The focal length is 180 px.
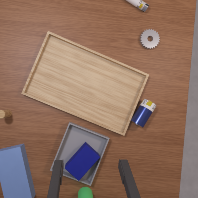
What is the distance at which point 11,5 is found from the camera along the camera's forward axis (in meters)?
0.420

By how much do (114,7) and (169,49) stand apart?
6.80 inches

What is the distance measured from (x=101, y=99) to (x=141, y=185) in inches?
9.26

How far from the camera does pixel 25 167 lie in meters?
0.399

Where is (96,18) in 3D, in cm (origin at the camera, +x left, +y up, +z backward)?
(0.5, 19.6, -44.5)

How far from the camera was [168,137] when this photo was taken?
465 millimetres

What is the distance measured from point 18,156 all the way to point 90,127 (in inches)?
6.91

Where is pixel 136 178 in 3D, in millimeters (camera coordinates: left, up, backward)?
(-92, -195, -455)

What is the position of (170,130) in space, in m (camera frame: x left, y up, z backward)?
(-0.178, -0.078, -0.466)

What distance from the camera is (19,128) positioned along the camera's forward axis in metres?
0.421

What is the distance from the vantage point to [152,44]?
1.481ft

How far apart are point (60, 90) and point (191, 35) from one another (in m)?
0.356

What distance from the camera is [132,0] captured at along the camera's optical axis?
439mm

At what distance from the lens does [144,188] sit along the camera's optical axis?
45.7 cm

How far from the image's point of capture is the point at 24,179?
39.3 centimetres

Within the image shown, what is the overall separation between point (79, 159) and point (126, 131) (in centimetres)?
12.6

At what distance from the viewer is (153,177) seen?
46.0 centimetres
